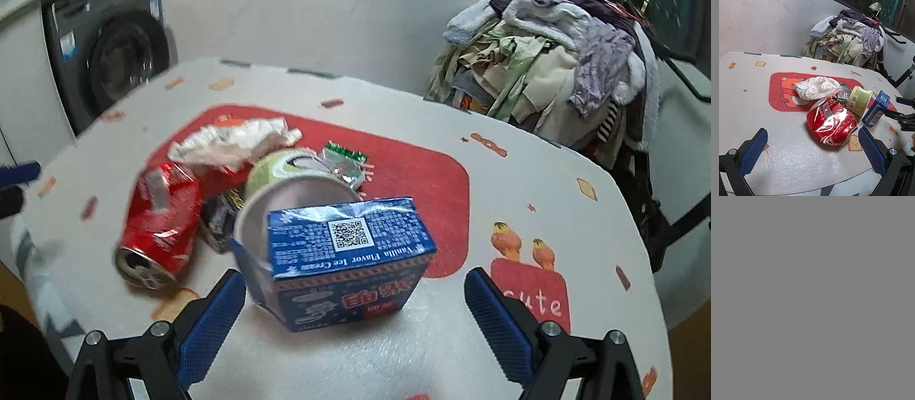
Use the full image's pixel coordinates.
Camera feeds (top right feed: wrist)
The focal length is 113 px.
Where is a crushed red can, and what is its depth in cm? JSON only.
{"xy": [831, 122], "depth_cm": 21.5}
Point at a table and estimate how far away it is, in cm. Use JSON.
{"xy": [731, 106], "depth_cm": 21.6}
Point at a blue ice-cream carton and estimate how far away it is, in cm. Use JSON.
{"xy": [877, 111], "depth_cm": 24.5}
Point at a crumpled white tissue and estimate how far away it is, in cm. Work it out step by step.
Position in the image: (817, 91)
Opposite edges: (796, 92), (839, 84)
Size in pixels = √((839 − 796)² + (92 − 84)²) = 44 px
True size ≈ 11.8 cm
Depth = focal length × true size ÷ size in pixels = 113 × 11.8 ÷ 44 = 30.3 cm
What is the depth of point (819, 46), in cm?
99.1
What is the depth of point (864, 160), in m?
0.201
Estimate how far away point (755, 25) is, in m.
0.768
